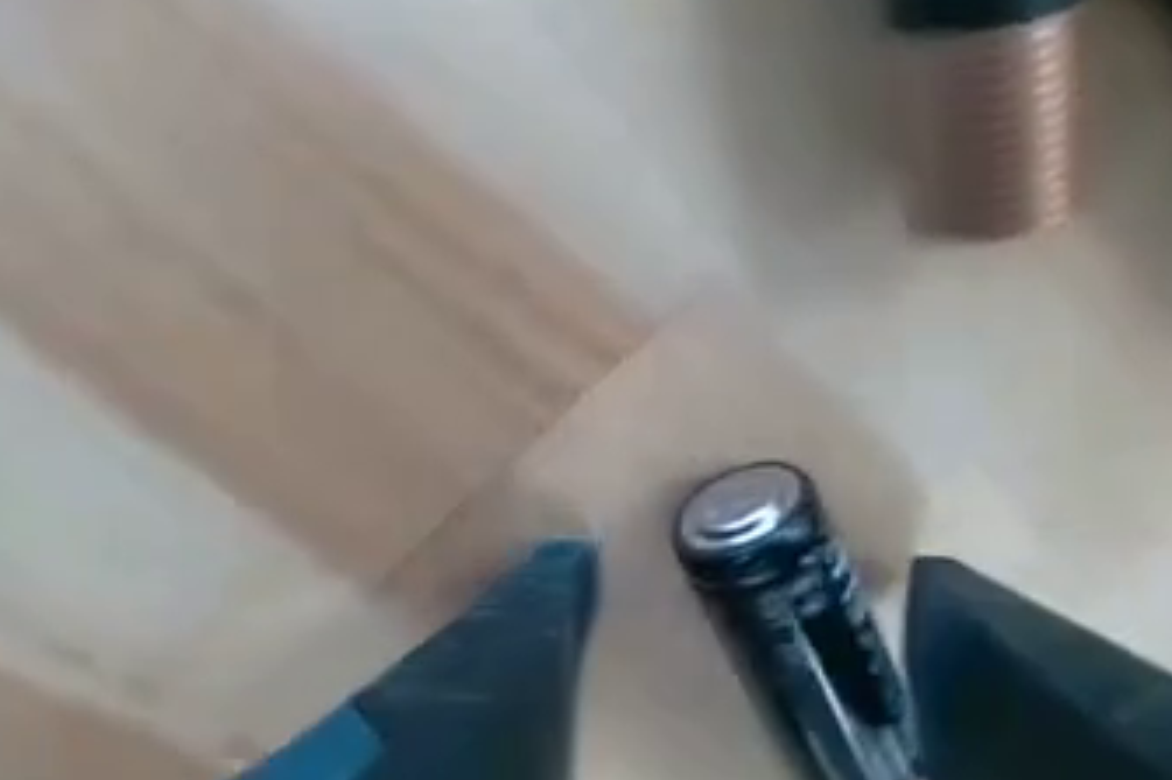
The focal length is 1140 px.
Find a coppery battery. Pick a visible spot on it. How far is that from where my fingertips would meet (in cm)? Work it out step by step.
Where the fingertips would meet: at (757, 603), depth ≈ 10.9 cm
Coppery battery: at (753, 543), depth ≈ 9.5 cm
Forward = object depth - fingertip depth = 9.5 - 10.9 = -1.4 cm
Right of the fingertips ≈ -0.2 cm
Down from the fingertips ≈ -0.7 cm
Total distance = √(forward² + right² + down²) = √((-1.4)² + (-0.2)² + (-0.7)²) = 1.6 cm
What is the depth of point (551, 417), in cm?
9.5
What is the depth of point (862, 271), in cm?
9.3
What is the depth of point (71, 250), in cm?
8.3
